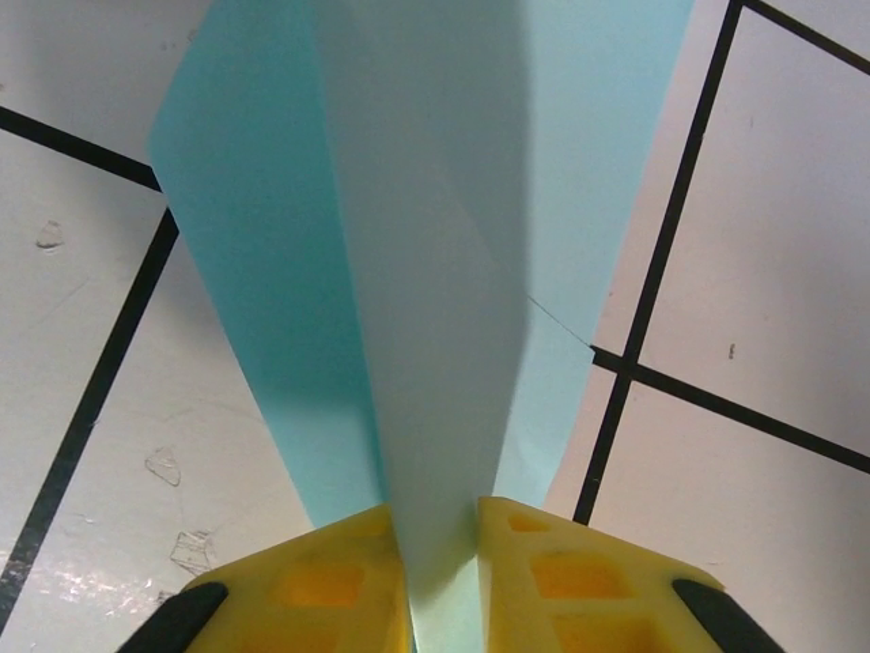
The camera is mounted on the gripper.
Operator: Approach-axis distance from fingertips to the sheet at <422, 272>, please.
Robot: Looks like 35 mm.
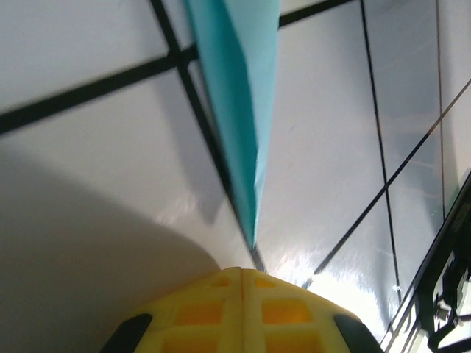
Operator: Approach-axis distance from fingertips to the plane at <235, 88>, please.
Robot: Looks like 18 mm.
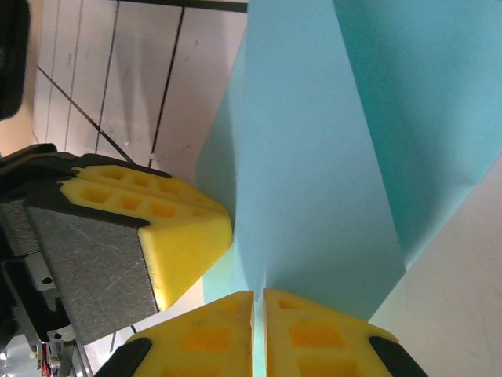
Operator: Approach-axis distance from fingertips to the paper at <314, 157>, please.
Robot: Looks like 21 mm.
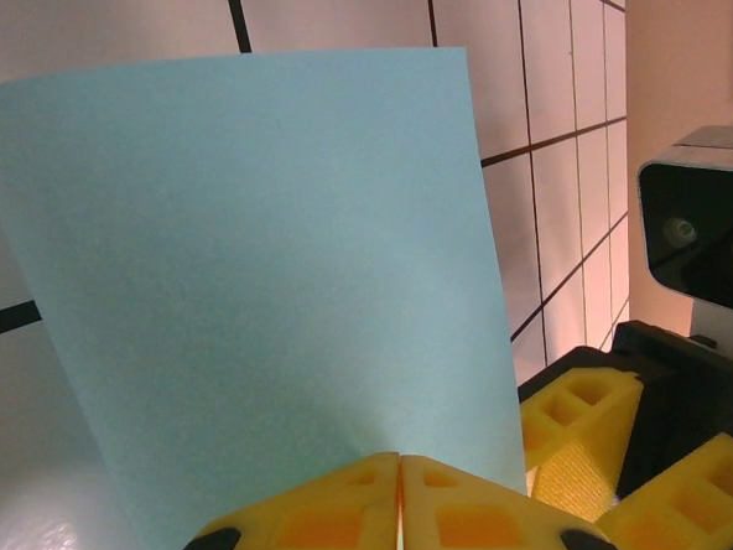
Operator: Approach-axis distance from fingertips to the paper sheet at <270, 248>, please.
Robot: Looks like 13 mm.
